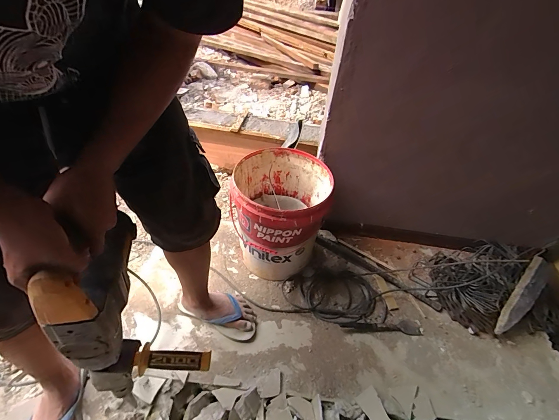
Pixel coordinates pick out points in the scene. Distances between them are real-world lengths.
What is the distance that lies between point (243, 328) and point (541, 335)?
40.73 inches

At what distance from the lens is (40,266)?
0.32 metres

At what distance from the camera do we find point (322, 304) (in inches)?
39.40

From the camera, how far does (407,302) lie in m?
1.04

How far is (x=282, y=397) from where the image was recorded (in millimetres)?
796

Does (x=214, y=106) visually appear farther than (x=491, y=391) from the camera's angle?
Yes

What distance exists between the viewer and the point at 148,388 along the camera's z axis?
0.79 meters

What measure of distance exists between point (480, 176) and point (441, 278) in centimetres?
41.9

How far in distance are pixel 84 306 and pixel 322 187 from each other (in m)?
0.76

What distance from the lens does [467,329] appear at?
100.6 cm

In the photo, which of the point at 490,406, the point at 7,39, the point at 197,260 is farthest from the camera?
the point at 490,406

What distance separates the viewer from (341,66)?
792mm

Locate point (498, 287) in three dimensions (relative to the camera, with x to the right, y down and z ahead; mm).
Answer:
(826, 291, 1099)

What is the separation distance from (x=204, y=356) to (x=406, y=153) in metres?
0.98

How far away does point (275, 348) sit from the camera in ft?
2.92

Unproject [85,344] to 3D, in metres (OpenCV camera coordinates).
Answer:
(-0.277, 0.192, 0.415)

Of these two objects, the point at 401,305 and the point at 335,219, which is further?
the point at 335,219

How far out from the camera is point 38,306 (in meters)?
0.34

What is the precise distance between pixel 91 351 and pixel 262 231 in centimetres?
50.7

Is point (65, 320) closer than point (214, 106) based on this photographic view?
Yes

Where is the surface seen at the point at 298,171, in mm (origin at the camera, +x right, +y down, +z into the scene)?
(69, -137, 1042)

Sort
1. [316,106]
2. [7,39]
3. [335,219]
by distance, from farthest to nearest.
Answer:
[316,106]
[335,219]
[7,39]

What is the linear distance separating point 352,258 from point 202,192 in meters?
0.77
